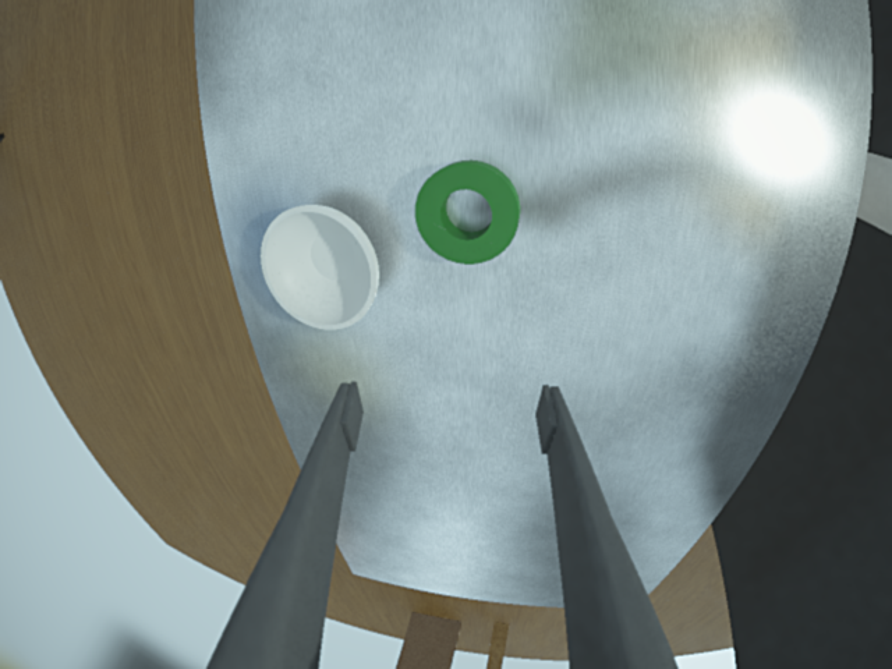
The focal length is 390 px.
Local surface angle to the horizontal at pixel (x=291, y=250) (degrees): 39°
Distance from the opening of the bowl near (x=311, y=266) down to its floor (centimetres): 2.8 cm
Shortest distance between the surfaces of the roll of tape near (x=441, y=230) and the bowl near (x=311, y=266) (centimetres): 3.3 cm
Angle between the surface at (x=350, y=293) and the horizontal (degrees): 37°
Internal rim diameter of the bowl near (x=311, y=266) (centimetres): 8.6 cm
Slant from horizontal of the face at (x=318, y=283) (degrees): 31°
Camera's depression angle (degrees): 56°
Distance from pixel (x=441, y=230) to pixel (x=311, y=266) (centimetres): 11.5 cm
